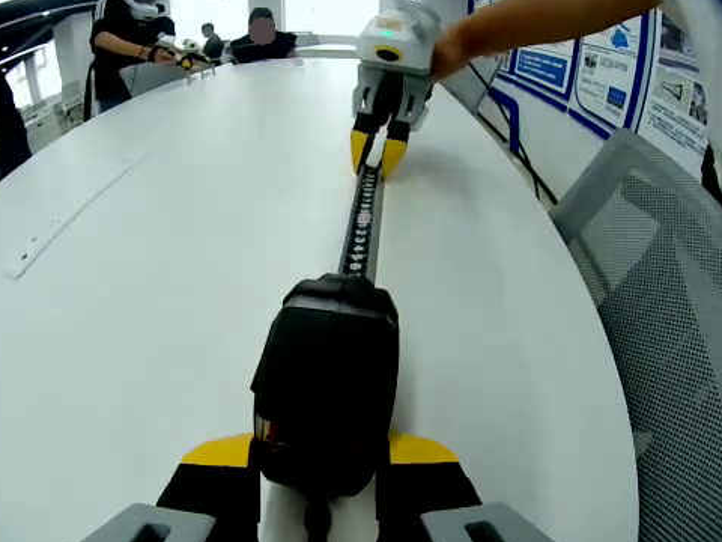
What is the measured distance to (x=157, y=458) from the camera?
11.9 cm

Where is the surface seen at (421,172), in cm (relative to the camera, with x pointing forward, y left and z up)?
(37.9, -7.7, 12.3)

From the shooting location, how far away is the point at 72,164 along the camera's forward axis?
407mm

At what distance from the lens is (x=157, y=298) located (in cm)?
19.8

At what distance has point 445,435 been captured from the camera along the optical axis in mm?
150

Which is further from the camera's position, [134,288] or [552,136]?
[552,136]

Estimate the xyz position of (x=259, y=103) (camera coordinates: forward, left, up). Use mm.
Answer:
(621, 219, 383)

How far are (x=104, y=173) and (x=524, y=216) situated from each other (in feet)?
1.939

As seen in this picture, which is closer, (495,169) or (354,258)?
(354,258)

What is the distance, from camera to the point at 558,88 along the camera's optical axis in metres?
1.879

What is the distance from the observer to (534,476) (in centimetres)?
13.1

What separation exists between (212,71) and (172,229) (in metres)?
1.365

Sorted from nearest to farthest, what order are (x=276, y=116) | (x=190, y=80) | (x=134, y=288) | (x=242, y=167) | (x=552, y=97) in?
1. (x=134, y=288)
2. (x=242, y=167)
3. (x=276, y=116)
4. (x=190, y=80)
5. (x=552, y=97)

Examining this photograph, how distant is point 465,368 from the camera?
183mm

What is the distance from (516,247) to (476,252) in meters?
0.052

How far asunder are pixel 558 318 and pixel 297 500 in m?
0.226

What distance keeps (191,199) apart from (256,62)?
1.601 metres

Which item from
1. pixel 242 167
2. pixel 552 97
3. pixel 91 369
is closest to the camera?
pixel 91 369

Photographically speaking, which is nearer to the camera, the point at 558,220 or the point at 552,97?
the point at 558,220

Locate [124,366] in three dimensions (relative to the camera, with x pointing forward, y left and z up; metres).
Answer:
(0.155, 0.150, -0.059)

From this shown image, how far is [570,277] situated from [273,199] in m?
0.305

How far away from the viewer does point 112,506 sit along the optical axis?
0.298ft

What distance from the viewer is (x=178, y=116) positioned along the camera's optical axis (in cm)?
57.2
